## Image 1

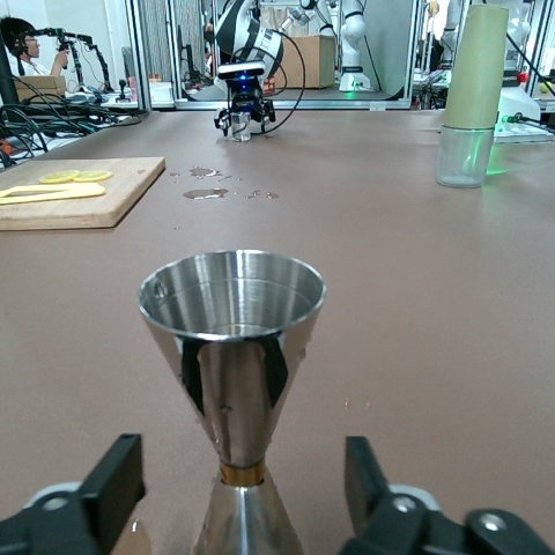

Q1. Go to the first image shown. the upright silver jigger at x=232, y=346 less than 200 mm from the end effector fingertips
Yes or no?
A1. yes

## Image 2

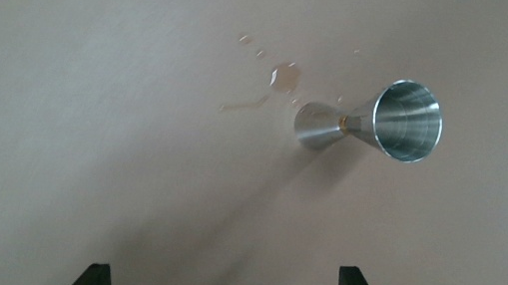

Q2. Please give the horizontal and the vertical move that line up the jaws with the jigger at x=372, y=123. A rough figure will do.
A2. 79 mm right, 59 mm up

